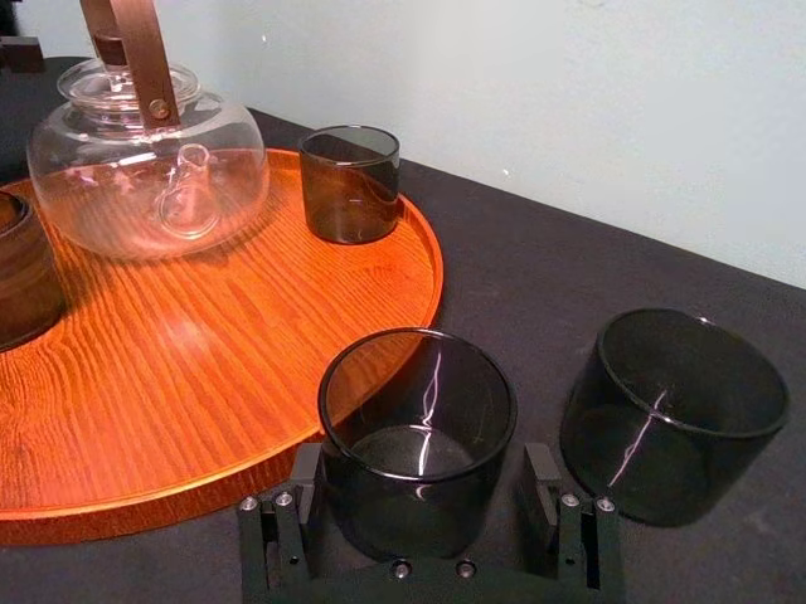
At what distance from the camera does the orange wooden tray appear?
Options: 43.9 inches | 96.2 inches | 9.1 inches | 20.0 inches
9.1 inches

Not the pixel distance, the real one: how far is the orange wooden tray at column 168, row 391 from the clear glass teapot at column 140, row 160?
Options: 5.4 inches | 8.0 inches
5.4 inches

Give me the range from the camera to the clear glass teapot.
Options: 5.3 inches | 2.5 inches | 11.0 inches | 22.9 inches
11.0 inches

